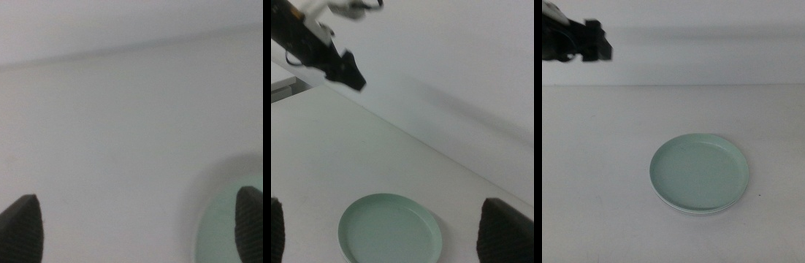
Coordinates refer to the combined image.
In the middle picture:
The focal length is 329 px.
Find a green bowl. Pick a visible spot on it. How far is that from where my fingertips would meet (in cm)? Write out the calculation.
Where the fingertips would meet: at (382, 222), depth ≈ 11.9 cm
Green bowl: at (391, 228), depth ≈ 60.9 cm
Ahead = object depth − fingertip depth = 60.9 − 11.9 = 49.0 cm
Right of the fingertips ≈ 4.6 cm
Down from the fingertips ≈ 14.3 cm
Straight-line distance = √(ahead² + right² + down²) = √(49.0² + 4.6² + 14.3²) = 51.3 cm
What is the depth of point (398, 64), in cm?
78.4
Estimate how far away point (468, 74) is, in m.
0.668
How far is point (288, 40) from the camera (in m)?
0.451
